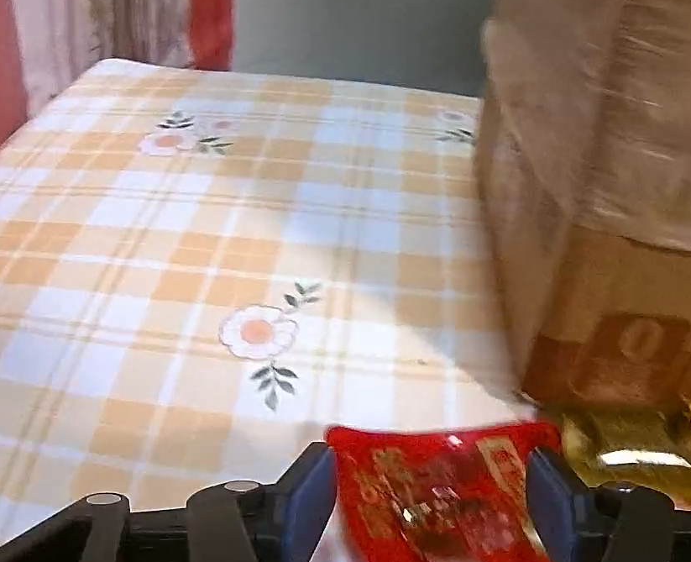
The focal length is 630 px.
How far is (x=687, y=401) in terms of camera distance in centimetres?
20.5

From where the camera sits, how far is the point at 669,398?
205 millimetres

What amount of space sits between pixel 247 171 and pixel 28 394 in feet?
0.569

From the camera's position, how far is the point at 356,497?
7.07 inches

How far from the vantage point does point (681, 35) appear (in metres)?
0.127

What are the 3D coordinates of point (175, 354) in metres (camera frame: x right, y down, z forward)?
(-0.066, 0.028, 0.236)

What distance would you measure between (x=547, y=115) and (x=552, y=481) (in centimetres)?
12.1

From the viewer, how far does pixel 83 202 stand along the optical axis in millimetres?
315

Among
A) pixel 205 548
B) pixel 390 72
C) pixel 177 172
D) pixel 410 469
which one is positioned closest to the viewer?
pixel 205 548

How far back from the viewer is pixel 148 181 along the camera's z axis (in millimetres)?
332

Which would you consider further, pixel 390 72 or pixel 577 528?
pixel 390 72

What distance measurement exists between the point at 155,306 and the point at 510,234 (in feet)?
0.489

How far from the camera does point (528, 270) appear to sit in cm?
21.7

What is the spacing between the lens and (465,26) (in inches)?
56.69

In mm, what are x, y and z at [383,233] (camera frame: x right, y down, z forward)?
(18, -23, 301)

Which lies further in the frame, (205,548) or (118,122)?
(118,122)

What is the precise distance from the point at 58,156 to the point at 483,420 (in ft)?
0.967
